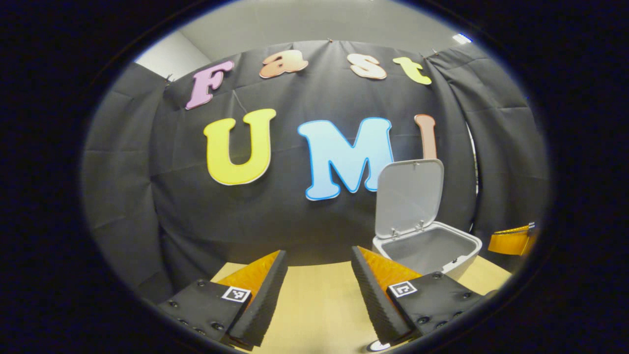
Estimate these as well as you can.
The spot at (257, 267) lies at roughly 95 millimeters from the camera.
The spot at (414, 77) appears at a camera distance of 555 millimeters.
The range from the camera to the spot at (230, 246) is 593 millimeters.
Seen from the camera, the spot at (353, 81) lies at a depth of 565 millimeters.
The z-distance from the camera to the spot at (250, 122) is 569 millimeters.
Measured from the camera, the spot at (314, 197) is 561 millimeters away.
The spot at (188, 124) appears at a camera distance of 560 millimeters.
